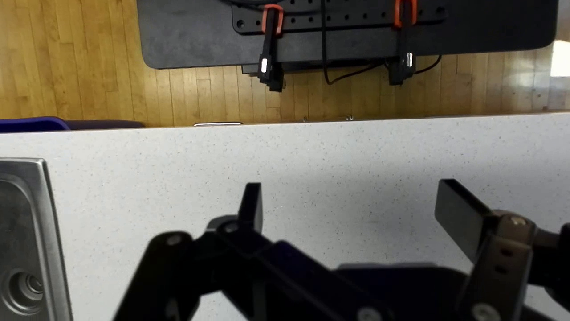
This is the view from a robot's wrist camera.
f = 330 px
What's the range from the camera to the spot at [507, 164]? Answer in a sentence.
From the viewpoint of this photo, the spot at [507, 164] is 48.2 centimetres away.

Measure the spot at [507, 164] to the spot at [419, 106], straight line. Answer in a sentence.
A string stretched from the spot at [507, 164] to the spot at [419, 106] would measure 81.3 centimetres.

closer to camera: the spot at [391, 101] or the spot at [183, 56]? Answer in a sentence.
Between the spot at [391, 101] and the spot at [183, 56], the lens is nearest to the spot at [183, 56].

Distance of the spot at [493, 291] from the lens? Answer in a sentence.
Measured from the camera, the spot at [493, 291] is 7.6 centimetres away.

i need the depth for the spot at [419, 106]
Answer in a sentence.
The estimated depth of the spot at [419, 106] from the camera is 124.7 centimetres.

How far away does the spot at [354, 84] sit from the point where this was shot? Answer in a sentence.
Along the camera's viewing axis, the spot at [354, 84] is 124.9 centimetres out.

